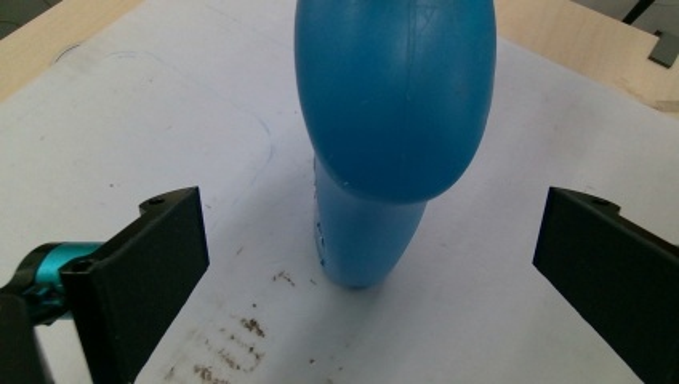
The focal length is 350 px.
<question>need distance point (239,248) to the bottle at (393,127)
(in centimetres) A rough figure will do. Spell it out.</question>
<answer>Seventeen centimetres</answer>
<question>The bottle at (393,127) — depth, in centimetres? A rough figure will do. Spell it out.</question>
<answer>Eight centimetres</answer>
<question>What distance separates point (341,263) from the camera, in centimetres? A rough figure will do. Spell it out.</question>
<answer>Seventeen centimetres</answer>
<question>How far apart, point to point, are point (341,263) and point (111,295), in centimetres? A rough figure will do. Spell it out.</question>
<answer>Twelve centimetres</answer>
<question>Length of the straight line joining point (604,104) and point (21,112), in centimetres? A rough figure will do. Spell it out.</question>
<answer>Forty-six centimetres</answer>
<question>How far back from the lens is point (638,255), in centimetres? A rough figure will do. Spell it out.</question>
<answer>Seven centimetres</answer>
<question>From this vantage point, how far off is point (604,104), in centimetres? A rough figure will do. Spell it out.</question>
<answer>Twenty-eight centimetres</answer>
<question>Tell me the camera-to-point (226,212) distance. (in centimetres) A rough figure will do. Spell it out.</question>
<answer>Twenty-three centimetres</answer>
